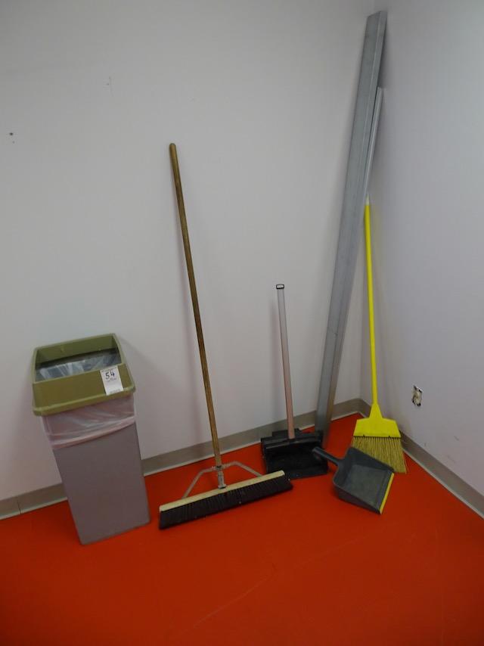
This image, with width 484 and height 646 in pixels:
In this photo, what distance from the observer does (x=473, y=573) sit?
4.70 feet

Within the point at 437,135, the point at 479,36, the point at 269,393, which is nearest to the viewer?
the point at 479,36

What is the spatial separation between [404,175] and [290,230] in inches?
21.1

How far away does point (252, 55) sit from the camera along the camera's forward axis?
1.55 m

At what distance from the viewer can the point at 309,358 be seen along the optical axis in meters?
2.16

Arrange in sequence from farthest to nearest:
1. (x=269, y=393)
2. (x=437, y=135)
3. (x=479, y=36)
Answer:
(x=269, y=393) > (x=437, y=135) > (x=479, y=36)

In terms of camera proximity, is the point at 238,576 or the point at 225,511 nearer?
the point at 238,576

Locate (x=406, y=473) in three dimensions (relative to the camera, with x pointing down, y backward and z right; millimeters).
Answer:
(714, -1886, 779)

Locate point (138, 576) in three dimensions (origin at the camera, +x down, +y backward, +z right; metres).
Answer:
(0.96, -1.51, -0.39)

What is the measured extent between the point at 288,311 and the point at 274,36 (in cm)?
116

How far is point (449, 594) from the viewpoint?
1.38 meters

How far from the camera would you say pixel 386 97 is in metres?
1.70

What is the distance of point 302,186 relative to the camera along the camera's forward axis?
5.94 ft

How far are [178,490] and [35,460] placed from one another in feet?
2.16

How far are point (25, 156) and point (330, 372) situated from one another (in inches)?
64.4

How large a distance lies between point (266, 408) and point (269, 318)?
1.69 ft

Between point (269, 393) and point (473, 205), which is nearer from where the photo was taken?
point (473, 205)

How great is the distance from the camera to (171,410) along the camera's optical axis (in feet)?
6.40

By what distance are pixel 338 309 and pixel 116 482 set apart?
1.27m

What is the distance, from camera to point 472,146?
4.56ft

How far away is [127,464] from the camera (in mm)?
1581

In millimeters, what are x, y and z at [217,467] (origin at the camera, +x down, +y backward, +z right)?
(651, -1792, -111)
